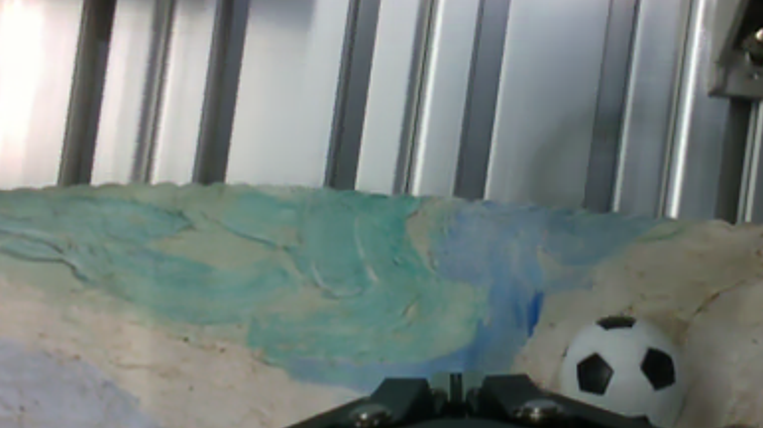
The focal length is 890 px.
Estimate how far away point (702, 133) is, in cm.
27.1
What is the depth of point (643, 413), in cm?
23.6
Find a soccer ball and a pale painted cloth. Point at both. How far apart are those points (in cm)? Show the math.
Soccer ball: at (621, 361), depth ≈ 23.9 cm
Pale painted cloth: at (76, 325), depth ≈ 26.8 cm
Gap in the image plane ≈ 15.8 cm
Depth gap = 26.8 − 23.9 = 2.9 cm
Total distance = √(gap in the image plane² + depth gap²) = √(15.8² + 2.9²) = 16.1 cm
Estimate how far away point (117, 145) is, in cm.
27.1
